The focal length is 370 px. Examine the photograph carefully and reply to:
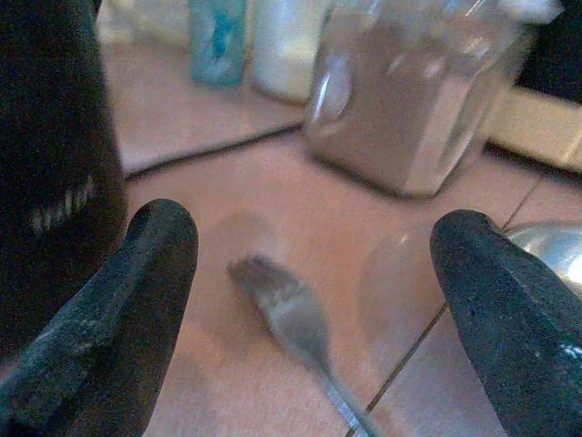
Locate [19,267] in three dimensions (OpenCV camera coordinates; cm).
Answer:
(-8.5, 1.5, 11.4)

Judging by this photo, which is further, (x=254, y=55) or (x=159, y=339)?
(x=254, y=55)

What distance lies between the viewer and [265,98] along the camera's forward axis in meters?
0.388

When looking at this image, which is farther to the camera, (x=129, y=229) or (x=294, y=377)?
(x=294, y=377)

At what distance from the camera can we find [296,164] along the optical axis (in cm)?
27.9

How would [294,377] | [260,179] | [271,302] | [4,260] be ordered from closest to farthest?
1. [4,260]
2. [294,377]
3. [271,302]
4. [260,179]

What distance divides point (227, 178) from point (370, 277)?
0.120 metres

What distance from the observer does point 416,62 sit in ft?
0.676

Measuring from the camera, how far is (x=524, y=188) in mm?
287

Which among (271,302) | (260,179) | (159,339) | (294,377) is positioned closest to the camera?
(159,339)

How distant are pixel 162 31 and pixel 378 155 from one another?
42.6 centimetres

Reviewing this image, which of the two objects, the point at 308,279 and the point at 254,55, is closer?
the point at 308,279

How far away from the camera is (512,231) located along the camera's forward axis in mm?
190

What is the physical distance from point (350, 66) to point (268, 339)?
0.566 feet

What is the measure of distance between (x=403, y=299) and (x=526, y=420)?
11.8cm

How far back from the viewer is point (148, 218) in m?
0.088

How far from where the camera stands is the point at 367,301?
17.6 cm

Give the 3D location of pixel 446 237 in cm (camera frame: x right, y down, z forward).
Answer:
(4.0, 0.4, 9.4)

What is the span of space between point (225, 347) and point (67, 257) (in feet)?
0.219

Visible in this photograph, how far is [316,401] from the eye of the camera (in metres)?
0.134

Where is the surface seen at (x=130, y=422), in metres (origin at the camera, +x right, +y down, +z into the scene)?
(-0.028, 0.035, 0.063)

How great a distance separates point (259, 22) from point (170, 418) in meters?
0.371

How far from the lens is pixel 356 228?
22.3cm
